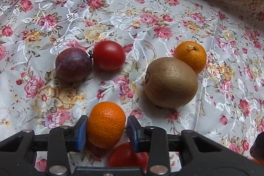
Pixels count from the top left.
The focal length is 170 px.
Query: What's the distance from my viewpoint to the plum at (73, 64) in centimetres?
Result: 15.7 cm.
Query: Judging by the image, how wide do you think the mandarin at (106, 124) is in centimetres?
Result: 2.8 cm.
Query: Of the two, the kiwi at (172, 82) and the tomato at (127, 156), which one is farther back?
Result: The kiwi.
